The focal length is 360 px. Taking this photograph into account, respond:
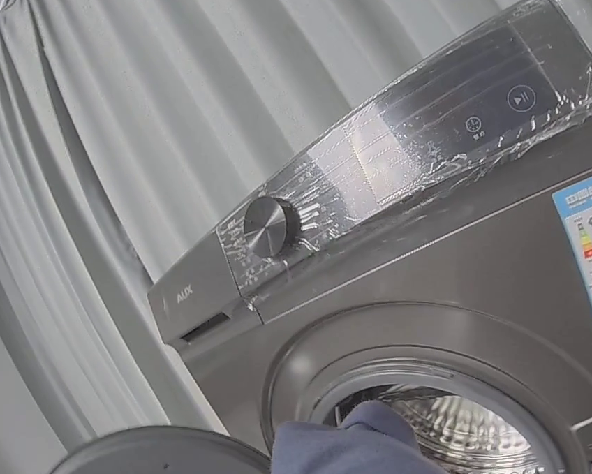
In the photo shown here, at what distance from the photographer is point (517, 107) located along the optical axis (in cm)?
22.2

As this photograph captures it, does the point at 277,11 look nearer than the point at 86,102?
Yes

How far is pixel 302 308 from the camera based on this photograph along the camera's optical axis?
1.197ft

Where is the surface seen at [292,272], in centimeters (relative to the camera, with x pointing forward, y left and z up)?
(35.9, 0.3, -3.4)

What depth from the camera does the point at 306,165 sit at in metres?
0.334

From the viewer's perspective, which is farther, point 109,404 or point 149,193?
point 109,404

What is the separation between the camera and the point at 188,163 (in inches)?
44.25

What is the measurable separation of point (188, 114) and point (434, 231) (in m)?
1.050

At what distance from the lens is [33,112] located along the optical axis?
4.882 feet

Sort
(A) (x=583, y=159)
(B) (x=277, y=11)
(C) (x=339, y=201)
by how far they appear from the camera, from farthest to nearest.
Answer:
(B) (x=277, y=11), (C) (x=339, y=201), (A) (x=583, y=159)

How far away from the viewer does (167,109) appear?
1148 millimetres

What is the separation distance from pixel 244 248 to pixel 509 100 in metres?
0.279

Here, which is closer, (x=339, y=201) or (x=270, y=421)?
(x=339, y=201)

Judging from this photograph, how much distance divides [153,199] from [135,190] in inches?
3.94

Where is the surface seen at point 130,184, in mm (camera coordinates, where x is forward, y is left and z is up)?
(1300, 602, 212)

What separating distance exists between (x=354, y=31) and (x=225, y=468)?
34.59 inches

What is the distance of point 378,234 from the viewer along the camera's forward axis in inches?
11.89

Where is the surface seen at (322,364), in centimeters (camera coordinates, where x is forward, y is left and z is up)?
(38.4, -2.9, -14.0)

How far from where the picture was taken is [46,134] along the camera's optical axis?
1426mm

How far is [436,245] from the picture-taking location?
27.8 cm

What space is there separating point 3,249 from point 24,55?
1197 millimetres

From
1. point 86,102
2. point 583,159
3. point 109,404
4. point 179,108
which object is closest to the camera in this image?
point 583,159

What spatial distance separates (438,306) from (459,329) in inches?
1.07
